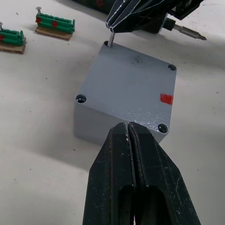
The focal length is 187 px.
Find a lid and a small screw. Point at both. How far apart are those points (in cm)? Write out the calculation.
Lid: pixel (132, 90), depth ~ 14.3 cm
Small screw: pixel (111, 38), depth ~ 15.7 cm
Gap across the image ~ 4.8 cm
Depth gap = 15.7 - 14.3 = 1.4 cm
Straight-line distance = sqrt(gap across the image**2 + depth gap**2) = sqrt(4.8**2 + 1.4**2) = 5.0 cm
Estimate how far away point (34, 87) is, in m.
0.187
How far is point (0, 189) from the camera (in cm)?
13.6
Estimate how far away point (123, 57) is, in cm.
15.9
